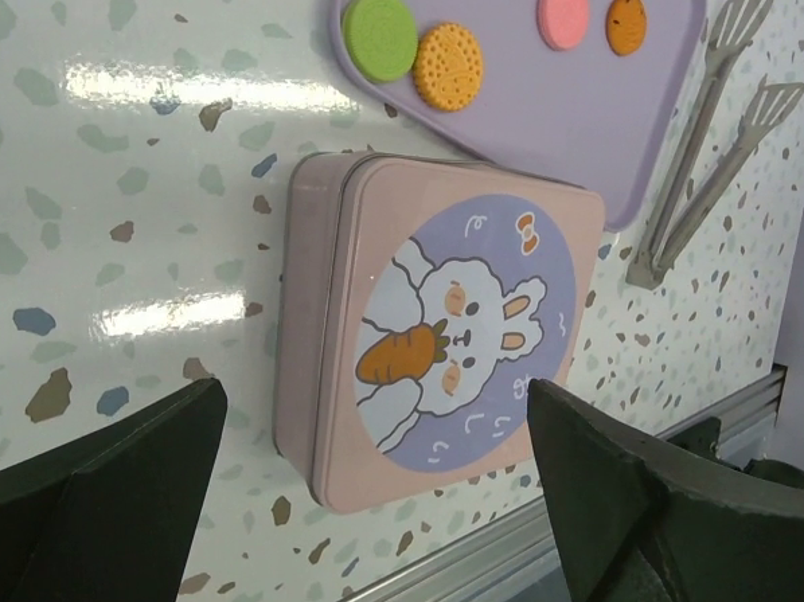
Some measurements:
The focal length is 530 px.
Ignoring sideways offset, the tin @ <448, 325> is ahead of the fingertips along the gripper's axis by 9 cm.
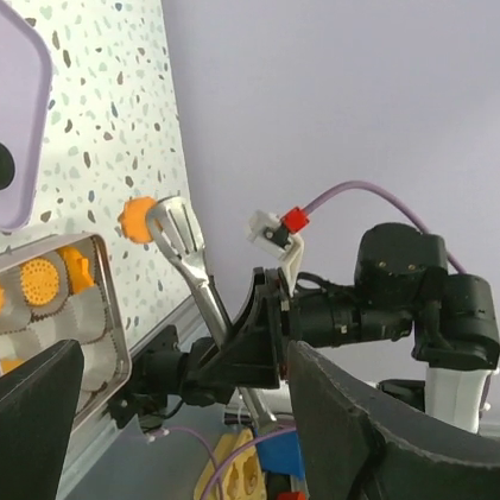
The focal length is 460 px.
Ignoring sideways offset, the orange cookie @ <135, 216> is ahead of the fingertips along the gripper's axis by 22 cm.
